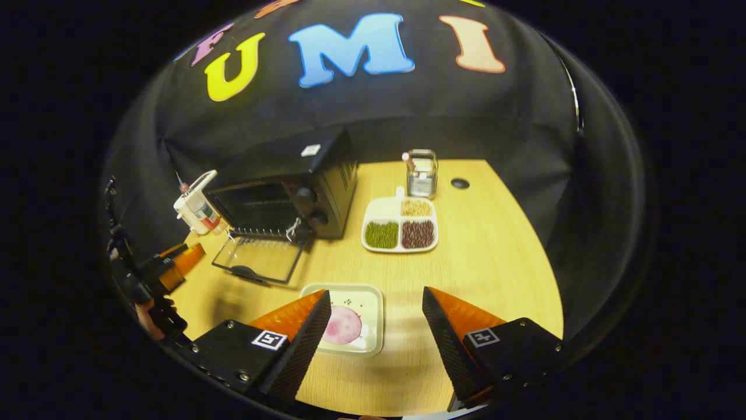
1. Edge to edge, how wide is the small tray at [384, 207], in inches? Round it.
About 6 in.
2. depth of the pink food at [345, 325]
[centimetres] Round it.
About 24 cm.
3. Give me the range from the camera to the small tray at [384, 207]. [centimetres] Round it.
About 43 cm.
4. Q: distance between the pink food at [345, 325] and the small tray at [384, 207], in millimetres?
About 292 mm.
